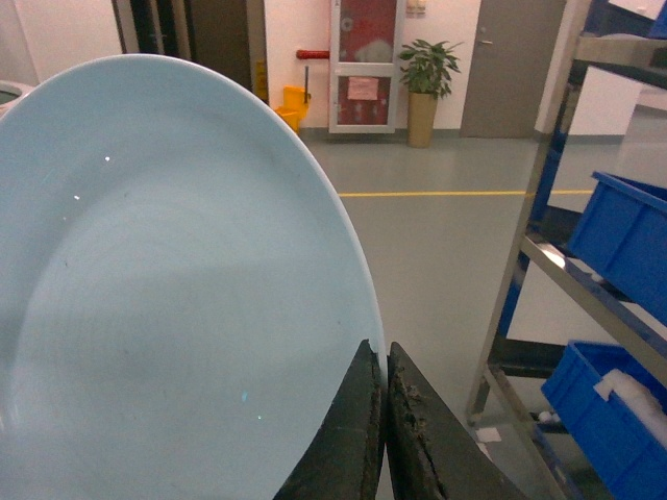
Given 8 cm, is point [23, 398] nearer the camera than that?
no
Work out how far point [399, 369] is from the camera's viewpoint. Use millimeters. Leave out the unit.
85
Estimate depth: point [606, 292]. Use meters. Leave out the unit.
0.767
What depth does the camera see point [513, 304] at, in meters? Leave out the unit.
1.073
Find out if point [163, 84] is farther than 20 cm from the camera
no
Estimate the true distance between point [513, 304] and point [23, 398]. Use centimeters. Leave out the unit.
108.2
